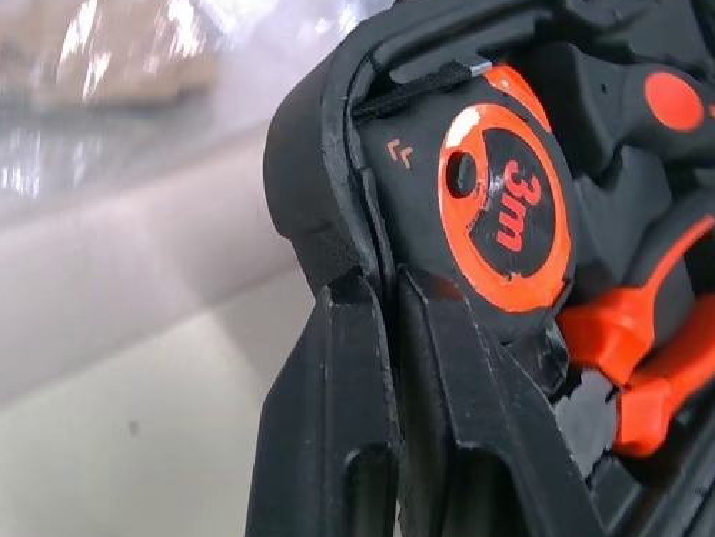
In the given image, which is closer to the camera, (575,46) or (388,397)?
(388,397)

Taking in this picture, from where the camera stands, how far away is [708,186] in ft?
0.604

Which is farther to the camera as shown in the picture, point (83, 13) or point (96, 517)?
point (83, 13)

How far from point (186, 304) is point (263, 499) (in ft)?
0.442

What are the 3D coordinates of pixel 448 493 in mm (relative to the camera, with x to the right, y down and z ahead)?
(10, 25, 64)

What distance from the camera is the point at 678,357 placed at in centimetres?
16.6

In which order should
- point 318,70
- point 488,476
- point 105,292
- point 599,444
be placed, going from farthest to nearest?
point 105,292
point 599,444
point 318,70
point 488,476

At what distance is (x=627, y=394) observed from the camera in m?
0.148

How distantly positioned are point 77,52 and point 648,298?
0.205 m

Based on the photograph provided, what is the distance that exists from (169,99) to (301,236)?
147 mm

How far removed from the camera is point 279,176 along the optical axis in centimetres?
10.7

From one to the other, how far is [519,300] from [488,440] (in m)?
0.065

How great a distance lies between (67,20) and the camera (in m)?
0.193

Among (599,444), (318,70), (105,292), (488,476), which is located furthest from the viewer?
(105,292)

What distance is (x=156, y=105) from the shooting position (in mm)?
221

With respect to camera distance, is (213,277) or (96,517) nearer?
(96,517)

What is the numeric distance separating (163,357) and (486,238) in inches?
4.19

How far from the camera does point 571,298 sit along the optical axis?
15.0cm

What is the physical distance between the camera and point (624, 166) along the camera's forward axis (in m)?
0.157

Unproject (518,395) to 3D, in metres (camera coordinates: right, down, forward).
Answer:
(0.019, 0.015, 0.067)

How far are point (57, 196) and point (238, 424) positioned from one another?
110 mm

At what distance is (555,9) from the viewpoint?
145 millimetres

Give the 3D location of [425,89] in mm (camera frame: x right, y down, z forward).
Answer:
(14, -36, 114)
